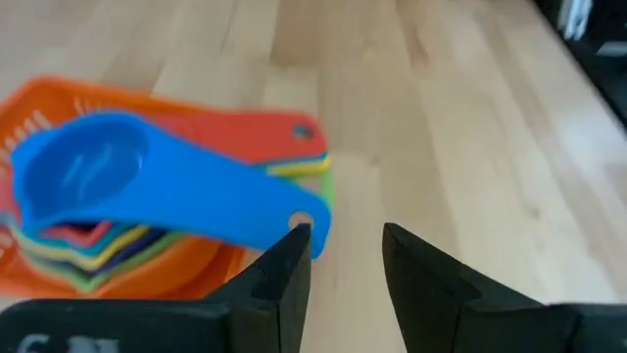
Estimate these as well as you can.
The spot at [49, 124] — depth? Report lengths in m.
0.188 meters
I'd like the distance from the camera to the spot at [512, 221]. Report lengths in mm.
224 millimeters
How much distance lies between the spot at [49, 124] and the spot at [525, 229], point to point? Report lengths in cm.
31.6 centimeters
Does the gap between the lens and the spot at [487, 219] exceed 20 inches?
no
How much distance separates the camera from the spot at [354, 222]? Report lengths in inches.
8.4 inches
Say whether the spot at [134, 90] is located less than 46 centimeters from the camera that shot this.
yes
